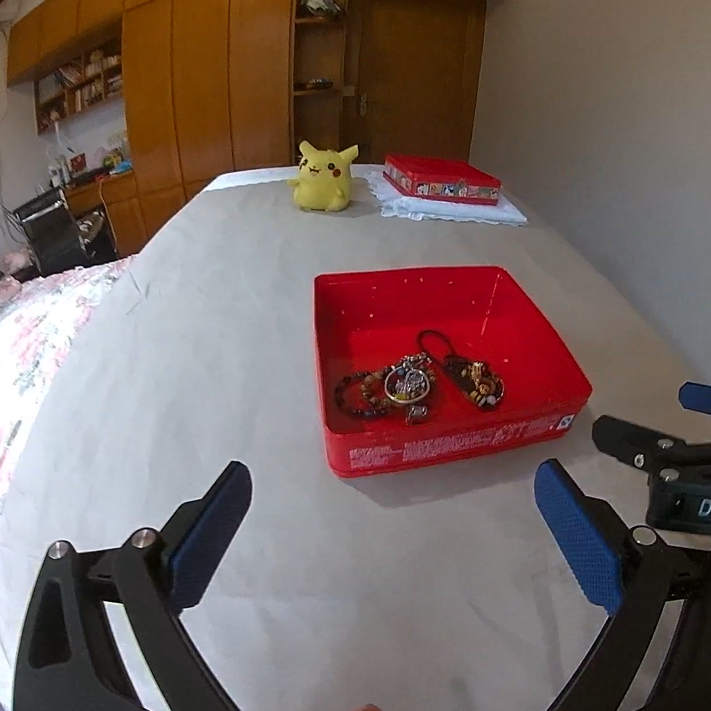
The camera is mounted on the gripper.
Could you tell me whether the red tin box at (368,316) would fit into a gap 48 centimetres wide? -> yep
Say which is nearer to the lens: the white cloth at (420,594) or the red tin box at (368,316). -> I'd say the white cloth.
